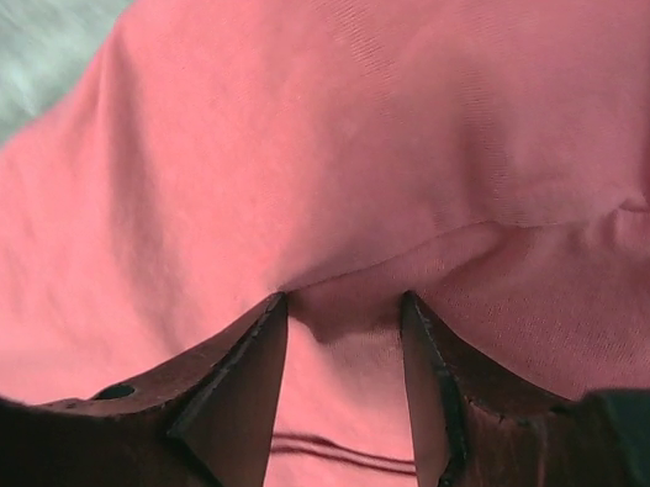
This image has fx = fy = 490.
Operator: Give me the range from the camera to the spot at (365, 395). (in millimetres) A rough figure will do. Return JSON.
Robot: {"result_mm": 163}
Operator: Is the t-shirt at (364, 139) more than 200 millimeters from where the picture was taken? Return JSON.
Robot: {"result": false}
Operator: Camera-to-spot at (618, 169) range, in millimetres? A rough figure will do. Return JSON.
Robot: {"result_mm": 111}
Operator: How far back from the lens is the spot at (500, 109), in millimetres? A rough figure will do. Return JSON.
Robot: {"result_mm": 110}
